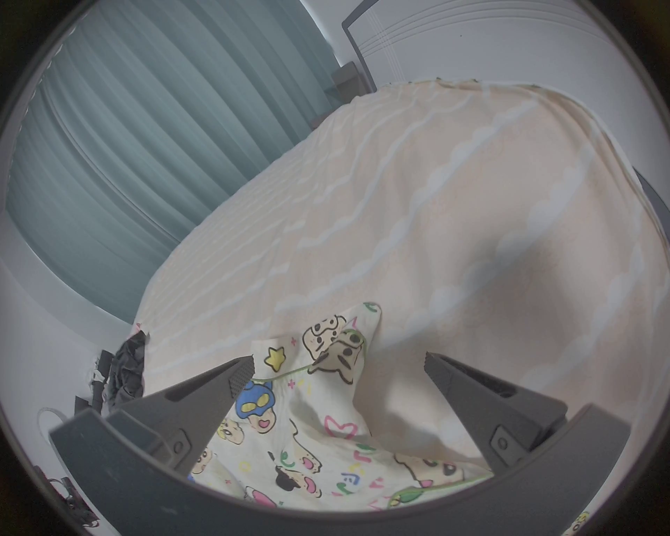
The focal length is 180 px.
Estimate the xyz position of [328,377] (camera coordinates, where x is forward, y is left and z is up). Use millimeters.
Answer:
(101, 3, -67)

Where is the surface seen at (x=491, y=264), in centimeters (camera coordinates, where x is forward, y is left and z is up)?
(9.3, -10.0, 0.2)

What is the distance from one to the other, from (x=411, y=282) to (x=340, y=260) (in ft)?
0.294

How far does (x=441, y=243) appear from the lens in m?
0.119

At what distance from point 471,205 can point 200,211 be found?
154.6 cm

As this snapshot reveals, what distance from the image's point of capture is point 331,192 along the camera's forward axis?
0.891 feet

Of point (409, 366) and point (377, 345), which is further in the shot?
point (377, 345)

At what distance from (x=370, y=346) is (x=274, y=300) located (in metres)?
0.141

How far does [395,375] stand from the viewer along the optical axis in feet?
0.390

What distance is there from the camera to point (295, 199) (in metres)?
0.365

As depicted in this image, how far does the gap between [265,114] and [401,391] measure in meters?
1.391

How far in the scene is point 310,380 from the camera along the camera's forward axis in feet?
0.351

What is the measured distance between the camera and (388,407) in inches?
4.28

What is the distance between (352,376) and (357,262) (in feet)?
0.381

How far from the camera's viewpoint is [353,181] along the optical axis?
0.810 feet

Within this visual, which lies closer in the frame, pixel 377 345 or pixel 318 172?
pixel 377 345

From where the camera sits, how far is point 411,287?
136 millimetres

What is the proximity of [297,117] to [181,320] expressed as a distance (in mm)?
1281

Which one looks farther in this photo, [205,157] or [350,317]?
[205,157]

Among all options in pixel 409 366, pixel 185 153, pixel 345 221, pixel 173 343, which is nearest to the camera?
pixel 409 366

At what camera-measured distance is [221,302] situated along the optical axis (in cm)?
30.1

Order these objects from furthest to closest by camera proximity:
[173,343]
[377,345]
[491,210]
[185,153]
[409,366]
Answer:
[185,153] → [173,343] → [377,345] → [409,366] → [491,210]

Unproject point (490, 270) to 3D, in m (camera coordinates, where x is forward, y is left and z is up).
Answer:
(0.093, -0.100, -0.002)
